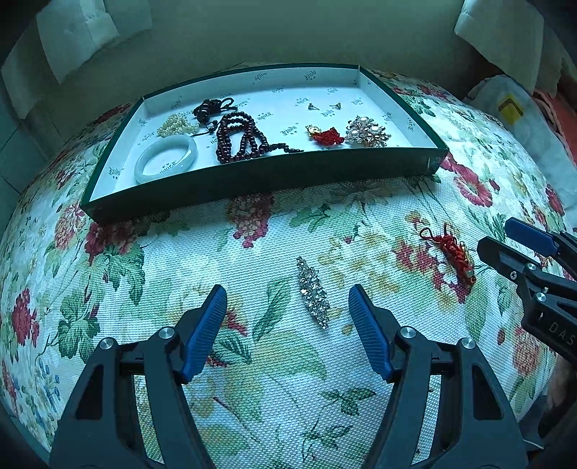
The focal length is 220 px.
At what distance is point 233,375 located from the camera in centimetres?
10.5

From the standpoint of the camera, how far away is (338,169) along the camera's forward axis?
15.8cm

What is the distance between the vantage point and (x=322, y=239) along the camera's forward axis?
0.484ft

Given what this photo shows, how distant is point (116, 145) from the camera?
0.181 m

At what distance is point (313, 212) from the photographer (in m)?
0.159

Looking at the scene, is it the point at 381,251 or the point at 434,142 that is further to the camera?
the point at 434,142

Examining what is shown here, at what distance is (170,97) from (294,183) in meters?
0.248

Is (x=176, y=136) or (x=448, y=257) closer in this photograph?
(x=448, y=257)

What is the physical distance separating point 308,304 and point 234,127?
183 mm

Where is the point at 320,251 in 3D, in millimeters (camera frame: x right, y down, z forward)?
(21, 12, 144)

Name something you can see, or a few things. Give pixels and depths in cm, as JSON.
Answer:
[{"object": "floral cloth", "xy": [361, 217], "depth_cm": 15.7}, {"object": "brooch", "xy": [312, 291], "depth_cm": 12.8}]

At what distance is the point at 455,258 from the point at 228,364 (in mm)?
168

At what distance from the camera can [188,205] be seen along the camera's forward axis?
0.533 ft

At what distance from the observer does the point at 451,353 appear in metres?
0.061

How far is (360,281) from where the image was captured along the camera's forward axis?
0.435ft

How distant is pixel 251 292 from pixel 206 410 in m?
0.081

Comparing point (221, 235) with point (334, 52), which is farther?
point (334, 52)

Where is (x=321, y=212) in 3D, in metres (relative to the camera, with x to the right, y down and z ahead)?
(0.024, -0.015, 0.159)
